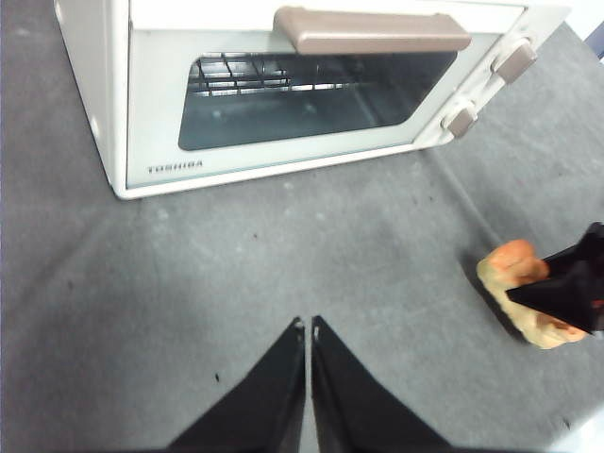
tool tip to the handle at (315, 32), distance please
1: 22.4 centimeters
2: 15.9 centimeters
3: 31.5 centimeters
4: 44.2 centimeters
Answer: 2: 15.9 centimeters
